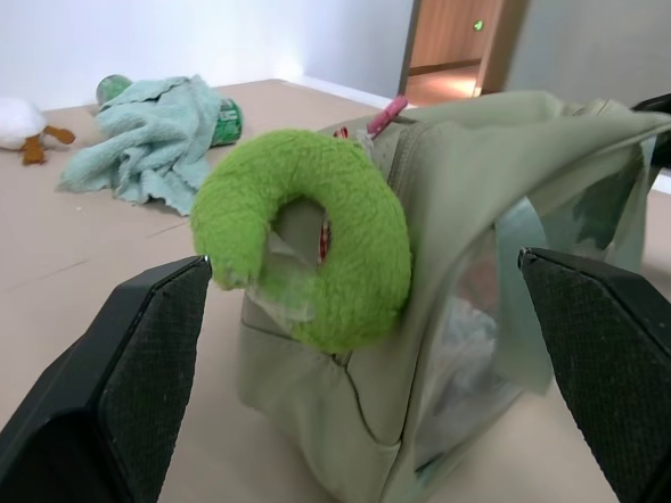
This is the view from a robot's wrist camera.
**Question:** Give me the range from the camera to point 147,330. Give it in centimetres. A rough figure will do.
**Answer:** 7 centimetres.

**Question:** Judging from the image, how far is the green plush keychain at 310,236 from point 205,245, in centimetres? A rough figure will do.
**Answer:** About 3 centimetres, straight-line.

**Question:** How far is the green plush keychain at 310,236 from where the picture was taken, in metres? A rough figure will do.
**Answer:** About 0.14 metres from the camera.

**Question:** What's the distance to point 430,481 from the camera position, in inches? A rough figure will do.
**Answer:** Somewhere near 8 inches.

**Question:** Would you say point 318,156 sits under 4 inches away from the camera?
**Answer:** no

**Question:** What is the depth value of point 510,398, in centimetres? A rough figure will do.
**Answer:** About 25 centimetres.

